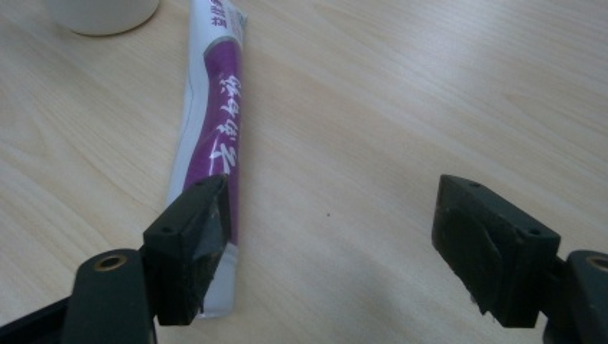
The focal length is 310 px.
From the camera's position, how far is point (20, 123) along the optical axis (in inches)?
6.67

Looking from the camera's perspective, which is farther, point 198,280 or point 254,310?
point 254,310

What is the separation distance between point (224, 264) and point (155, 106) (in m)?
0.12

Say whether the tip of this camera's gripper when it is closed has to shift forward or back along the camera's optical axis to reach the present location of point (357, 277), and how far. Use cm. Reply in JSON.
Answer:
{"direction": "forward", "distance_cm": 2.3}

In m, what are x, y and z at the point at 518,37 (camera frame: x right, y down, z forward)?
(0.155, -0.097, 0.223)

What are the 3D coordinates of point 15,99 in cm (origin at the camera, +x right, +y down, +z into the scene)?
(-16.5, -4.1, 17.7)

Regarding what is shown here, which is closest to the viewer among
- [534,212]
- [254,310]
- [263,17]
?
[254,310]

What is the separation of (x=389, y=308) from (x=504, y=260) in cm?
7.2

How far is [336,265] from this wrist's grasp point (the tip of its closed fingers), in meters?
0.04

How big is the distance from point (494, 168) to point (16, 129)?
258 mm

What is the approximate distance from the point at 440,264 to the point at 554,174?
8.7cm

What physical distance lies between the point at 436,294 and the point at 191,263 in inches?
4.31

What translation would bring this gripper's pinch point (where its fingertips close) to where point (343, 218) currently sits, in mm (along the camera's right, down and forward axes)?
(10, 16, 36)

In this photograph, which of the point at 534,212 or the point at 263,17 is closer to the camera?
the point at 534,212

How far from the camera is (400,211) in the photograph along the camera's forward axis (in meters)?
0.15

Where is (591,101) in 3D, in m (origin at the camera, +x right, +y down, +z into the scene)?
(0.181, -0.044, 0.195)

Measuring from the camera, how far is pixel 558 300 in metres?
0.06

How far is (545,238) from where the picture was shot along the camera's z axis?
6.4 cm

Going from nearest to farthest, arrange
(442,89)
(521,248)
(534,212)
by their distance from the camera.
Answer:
1. (521,248)
2. (534,212)
3. (442,89)

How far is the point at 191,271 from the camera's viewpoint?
0.07 meters

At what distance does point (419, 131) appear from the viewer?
0.18m

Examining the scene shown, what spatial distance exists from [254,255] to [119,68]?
0.15m

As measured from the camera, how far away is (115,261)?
66mm

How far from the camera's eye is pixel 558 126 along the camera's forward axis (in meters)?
0.18

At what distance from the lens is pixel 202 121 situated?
0.14 meters

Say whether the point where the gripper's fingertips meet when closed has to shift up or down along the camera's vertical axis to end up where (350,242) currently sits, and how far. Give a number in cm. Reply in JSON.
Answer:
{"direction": "down", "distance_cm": 2.6}

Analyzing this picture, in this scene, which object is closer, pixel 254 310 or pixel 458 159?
pixel 254 310
